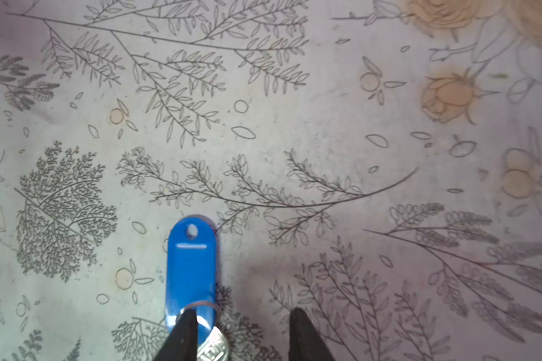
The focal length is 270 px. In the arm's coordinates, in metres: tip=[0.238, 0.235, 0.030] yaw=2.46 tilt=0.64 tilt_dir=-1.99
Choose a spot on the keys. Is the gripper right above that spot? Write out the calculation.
Keys: pixel (192, 271)
Spot straight below the gripper: (249, 307)
Gap right in the picture ≈ -0.024 m
Gap up in the picture ≈ 0.013 m
Picture right, in the arm's axes = (cos(yaw), sin(yaw)) = (cos(2.46), sin(2.46)) = (-0.777, 0.630)
Picture up, in the arm's axes = (-sin(yaw), cos(yaw)) = (-0.630, -0.777)
Move = gap right × picture right + gap up × picture up = -0.024 × (-0.777, 0.630) + 0.013 × (-0.630, -0.777) = (0.010, -0.025) m
Goal = tip + move = (0.238, 0.235) + (0.010, -0.025) = (0.248, 0.210) m
Length of the move = √(0.010² + (-0.025)²) = 0.027 m
Lined up (within 0.02 m)? 0.027 ≥ 0.02, so no
